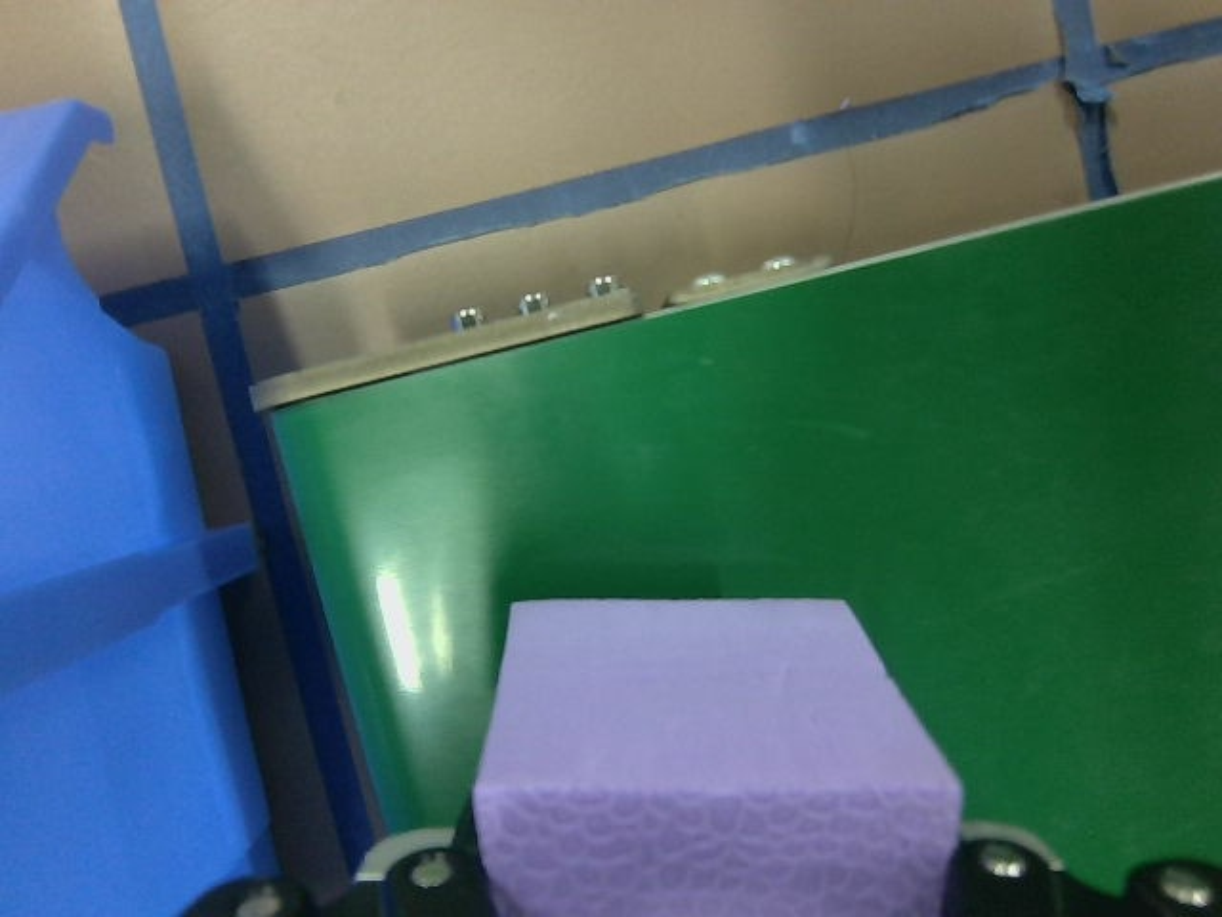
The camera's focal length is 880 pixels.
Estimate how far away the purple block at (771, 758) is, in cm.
11.9
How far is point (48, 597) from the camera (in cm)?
16.4
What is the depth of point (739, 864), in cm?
11.4
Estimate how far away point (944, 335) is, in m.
0.173
